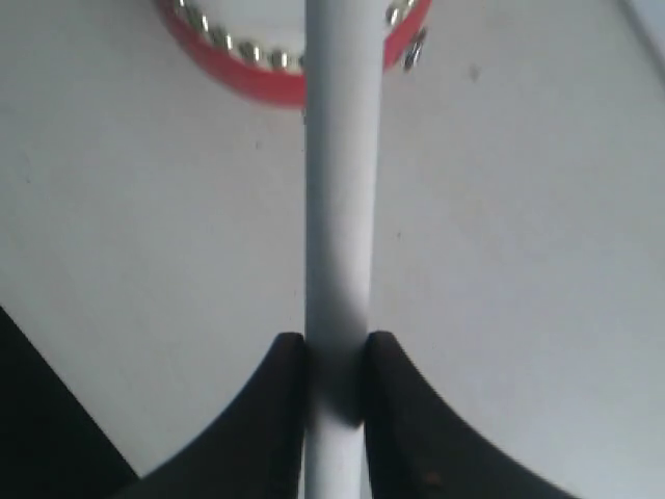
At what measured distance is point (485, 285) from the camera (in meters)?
0.34

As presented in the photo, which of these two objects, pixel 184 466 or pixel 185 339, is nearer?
pixel 184 466

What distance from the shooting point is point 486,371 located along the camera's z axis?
1.135 ft

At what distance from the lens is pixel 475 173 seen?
330 mm

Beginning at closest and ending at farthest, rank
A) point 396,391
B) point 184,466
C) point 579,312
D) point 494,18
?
point 184,466
point 396,391
point 494,18
point 579,312

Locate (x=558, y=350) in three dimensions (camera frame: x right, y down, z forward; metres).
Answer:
(0.153, 0.082, 0.347)

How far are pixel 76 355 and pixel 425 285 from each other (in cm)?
23.0

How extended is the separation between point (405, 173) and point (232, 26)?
0.16 metres

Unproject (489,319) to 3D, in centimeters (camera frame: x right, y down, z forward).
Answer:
(10.6, 6.0, 34.2)

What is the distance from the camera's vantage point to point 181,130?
318 mm

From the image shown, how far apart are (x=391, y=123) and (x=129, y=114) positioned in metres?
0.16

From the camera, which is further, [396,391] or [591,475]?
[591,475]

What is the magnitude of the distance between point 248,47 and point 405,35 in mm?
74

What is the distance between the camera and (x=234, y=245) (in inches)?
12.94

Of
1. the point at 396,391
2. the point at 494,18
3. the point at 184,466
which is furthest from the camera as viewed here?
the point at 494,18

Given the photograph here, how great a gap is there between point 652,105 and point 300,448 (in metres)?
0.33

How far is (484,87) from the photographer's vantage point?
32.4cm

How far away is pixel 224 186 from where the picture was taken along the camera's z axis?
32.3 cm

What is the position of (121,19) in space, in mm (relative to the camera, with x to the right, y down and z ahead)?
(-125, -125, 307)

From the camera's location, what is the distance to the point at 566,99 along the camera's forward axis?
0.33m

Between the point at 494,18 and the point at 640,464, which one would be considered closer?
the point at 494,18

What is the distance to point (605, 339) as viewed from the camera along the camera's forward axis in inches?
13.68

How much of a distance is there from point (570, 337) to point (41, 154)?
35.9cm
